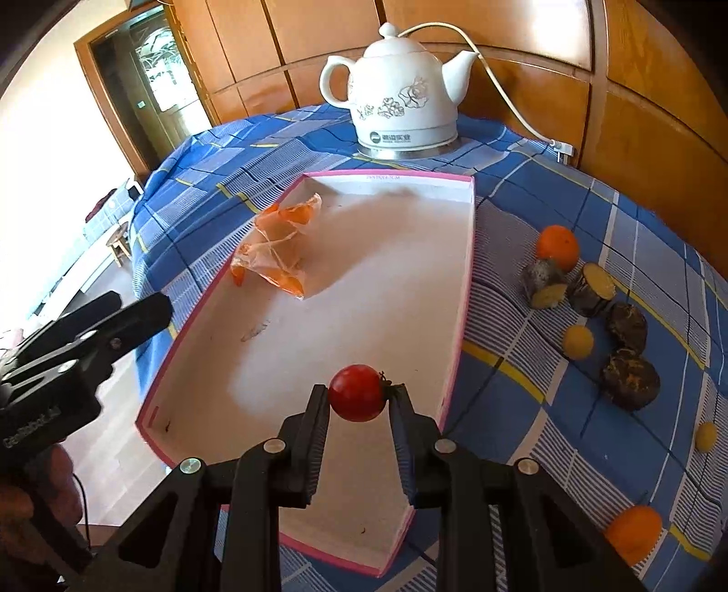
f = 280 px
breadth of the small red tomato	2.3 cm
the white kettle or the blue plaid cloth farther away	the white kettle
farthest of the small red tomato and the crumpled orange plastic wrapper	the crumpled orange plastic wrapper
